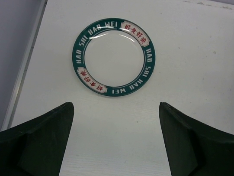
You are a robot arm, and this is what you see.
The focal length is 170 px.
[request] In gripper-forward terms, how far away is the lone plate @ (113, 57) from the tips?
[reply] About 9.4 in.
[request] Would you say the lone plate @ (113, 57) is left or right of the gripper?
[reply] I'd say left.
